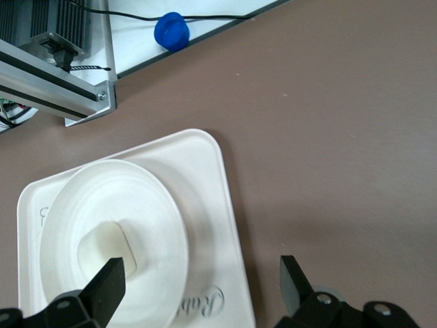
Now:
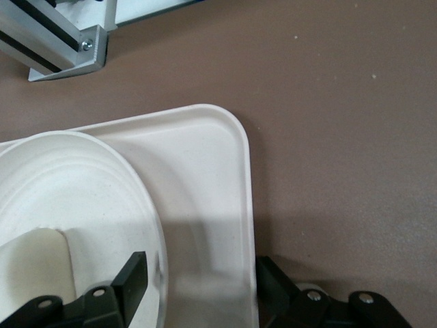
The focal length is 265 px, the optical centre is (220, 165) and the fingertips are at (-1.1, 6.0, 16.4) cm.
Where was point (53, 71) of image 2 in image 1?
[82, 117]
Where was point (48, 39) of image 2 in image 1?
[73, 97]
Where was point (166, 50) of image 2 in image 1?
[157, 92]
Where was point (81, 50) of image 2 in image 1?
[99, 100]
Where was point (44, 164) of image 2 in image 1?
[94, 182]
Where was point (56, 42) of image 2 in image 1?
[79, 98]
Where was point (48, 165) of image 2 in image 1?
[97, 182]
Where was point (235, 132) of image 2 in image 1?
[212, 144]
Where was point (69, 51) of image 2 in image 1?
[90, 102]
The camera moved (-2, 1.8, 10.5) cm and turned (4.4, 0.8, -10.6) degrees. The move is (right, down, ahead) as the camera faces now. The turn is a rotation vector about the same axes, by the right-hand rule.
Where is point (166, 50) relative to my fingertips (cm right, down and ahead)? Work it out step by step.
Match in image 1: (157, 92)
Lens distortion: small
Without the rotation = (157, 92) rotated by (-4.4, -0.8, 10.6) degrees = (167, 103)
Shift in y = 103 - 50 = 53 px
Pixels from centre = 103 - 165 = -62 px
Depth = (focal length * move down - pixels from centre * move ahead) / shift = (265 * 1.8 - (-62) * 10.5) / 53 = (477 - (-651)) / 53 = 1128 / 53 = 21.3 cm
Right of the camera = (x - centre x) * depth / focal length = (166 - 220) * 21.3 / 265 = -4.3 cm
Down from the camera = (y - centre y) * depth / focal length = (50 - 165) * 21.3 / 265 = -9.2 cm
From the fingertips = (right, down, depth) - fingertips = (-4.3, -9.2, 21.3) - (-1.1, 6.0, 16.4) = (-3.2, -15.2, 4.9) cm
Between the fingers? no
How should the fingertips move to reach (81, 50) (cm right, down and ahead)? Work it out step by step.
Match in image 1: (99, 100)
Lens distortion: small
Without the rotation = (99, 100) rotated by (-4.4, -0.8, 10.6) degrees = (109, 100)
Shift in y = 100 - 50 = 50 px
Pixels from centre = 100 - 165 = -65 px
Depth = (focal length * move down - pixels from centre * move ahead) / shift = (265 * 1.8 - (-65) * 10.5) / 50 = (477 - (-682.5)) / 50 = 1159.5 / 50 = 23.2 cm
Right of the camera = (x - centre x) * depth / focal length = (81 - 220) * 23.2 / 265 = -12.2 cm
Down from the camera = (y - centre y) * depth / focal length = (50 - 165) * 23.2 / 265 = -10.1 cm
From the fingertips = (right, down, depth) - fingertips = (-12.2, -10.1, 23.2) - (-1.1, 6.0, 16.4) = (-11.1, -16.1, 6.8) cm
Between the fingers? no
